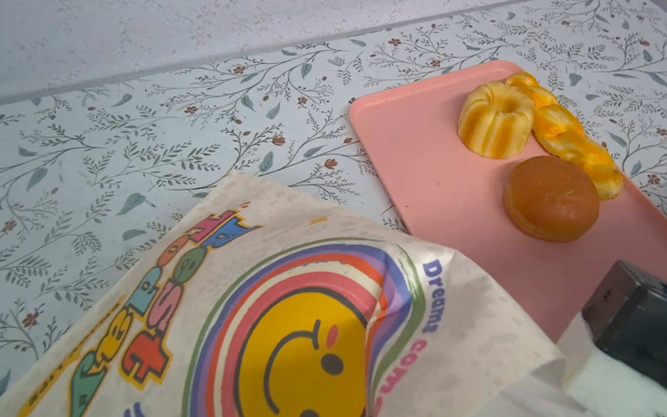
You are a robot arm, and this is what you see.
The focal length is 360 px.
Pixel column 312, row 166 is how far from pixel column 100, row 371? I need it in m. Reply in plain English. Answer: About 0.301 metres.
So how far away from us is pixel column 312, row 166 in this picture? I need it in m. Reply in plain English. Answer: It's 0.445 metres away.
Pixel column 471, row 398 is how far from pixel column 503, row 184? I need it in m. Reply in plain English. Answer: About 0.381 metres, straight-line.
Range to pixel column 135, row 47? I need it in m. Reply in plain English. Answer: Looks like 0.563 metres.
Give an estimate of the distance between pixel column 649, row 62 and pixel column 135, row 47. I need it in m. Reply in plain English. Answer: That's roughly 0.767 metres.
what is distance of pixel column 621, row 379 to the camera
I need it in m. Reply in plain English. Answer: About 0.105 metres.
